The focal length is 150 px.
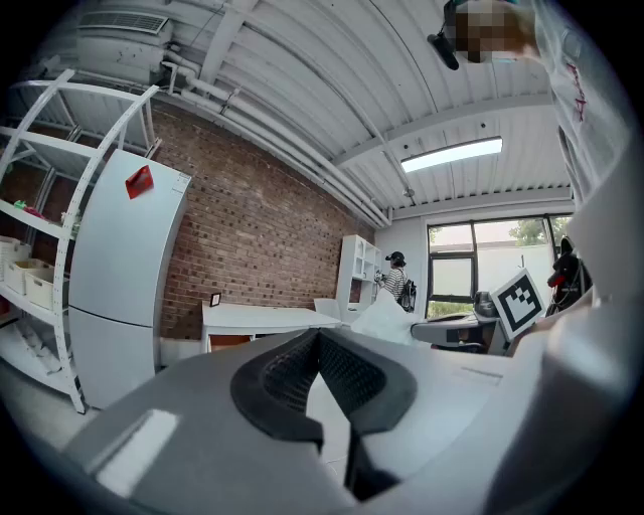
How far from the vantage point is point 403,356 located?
65 millimetres

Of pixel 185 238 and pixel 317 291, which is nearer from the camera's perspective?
pixel 185 238

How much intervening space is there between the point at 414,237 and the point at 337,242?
180.7 cm

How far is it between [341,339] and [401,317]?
18.7 centimetres

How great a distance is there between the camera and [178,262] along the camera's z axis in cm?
103.8

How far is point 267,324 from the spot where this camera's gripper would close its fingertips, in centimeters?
106.1

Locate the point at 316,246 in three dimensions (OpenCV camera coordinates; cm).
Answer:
(-3.5, -13.6, 219.9)

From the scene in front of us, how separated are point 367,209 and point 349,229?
0.524 meters

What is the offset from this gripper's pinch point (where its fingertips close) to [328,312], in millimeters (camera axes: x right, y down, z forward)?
(123, 704, 1867)

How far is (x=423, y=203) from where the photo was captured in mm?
2867

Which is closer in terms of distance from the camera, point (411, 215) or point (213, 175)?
point (213, 175)

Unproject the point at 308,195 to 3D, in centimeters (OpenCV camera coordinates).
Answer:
(-15.2, -88.9, 213.2)

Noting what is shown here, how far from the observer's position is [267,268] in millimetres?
1650

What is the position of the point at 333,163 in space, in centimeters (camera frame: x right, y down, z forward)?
(22.4, -141.2, 209.4)

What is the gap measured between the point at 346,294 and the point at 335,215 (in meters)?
1.313

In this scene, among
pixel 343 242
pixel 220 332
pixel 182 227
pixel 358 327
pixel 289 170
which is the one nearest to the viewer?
pixel 358 327

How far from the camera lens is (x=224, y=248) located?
133.8cm

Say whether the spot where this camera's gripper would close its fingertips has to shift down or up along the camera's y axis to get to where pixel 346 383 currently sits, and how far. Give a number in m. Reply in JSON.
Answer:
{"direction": "down", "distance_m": 0.023}

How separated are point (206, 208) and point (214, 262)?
0.514 metres

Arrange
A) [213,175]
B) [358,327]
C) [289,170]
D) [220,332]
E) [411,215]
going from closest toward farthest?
[358,327], [220,332], [213,175], [289,170], [411,215]

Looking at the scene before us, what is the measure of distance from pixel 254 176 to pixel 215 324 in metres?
1.548

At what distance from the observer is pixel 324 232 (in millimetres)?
2325

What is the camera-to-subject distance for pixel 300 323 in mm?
1213

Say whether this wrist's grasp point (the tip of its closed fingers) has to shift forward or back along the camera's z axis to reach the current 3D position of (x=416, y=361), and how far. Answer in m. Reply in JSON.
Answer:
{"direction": "back", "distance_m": 0.052}

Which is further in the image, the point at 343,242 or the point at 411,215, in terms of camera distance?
the point at 411,215

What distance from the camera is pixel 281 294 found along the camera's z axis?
1763 millimetres

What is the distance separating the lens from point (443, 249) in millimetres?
2804
